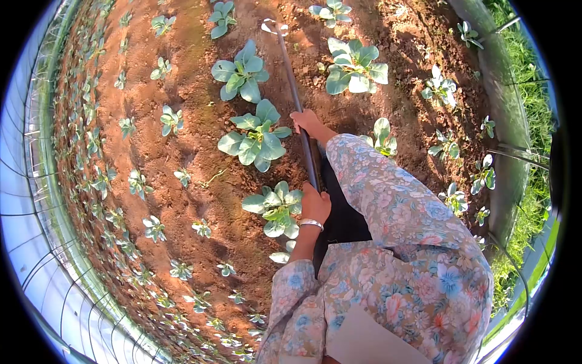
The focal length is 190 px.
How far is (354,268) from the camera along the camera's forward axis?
24.1 centimetres

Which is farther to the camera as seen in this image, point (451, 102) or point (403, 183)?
point (451, 102)

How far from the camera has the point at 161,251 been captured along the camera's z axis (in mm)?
1608

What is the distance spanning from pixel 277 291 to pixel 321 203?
21.8 cm

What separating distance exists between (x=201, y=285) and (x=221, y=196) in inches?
40.08

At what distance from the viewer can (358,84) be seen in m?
0.815

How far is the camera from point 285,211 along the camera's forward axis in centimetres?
109.7

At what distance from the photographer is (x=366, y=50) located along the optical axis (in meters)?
0.744

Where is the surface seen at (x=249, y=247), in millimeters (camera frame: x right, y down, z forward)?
(-250, 592, 1387)

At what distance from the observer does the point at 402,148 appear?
1.061 metres

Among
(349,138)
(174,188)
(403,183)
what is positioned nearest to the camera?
(403,183)

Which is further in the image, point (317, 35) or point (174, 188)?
point (174, 188)

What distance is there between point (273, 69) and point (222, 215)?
3.520 ft

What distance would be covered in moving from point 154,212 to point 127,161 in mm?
612

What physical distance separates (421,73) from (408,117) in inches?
13.39

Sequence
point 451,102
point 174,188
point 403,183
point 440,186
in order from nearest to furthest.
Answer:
point 403,183 < point 451,102 < point 440,186 < point 174,188

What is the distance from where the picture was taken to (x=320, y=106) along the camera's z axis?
1.091m

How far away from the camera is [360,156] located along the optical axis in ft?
1.043

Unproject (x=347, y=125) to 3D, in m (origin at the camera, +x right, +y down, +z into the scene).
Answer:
(0.413, -0.299, 1.072)

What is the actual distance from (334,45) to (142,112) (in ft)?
5.178

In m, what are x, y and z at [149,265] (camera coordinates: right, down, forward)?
(-1.583, 1.114, 1.613)

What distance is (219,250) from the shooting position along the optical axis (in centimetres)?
139.5

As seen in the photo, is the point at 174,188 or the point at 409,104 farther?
the point at 174,188
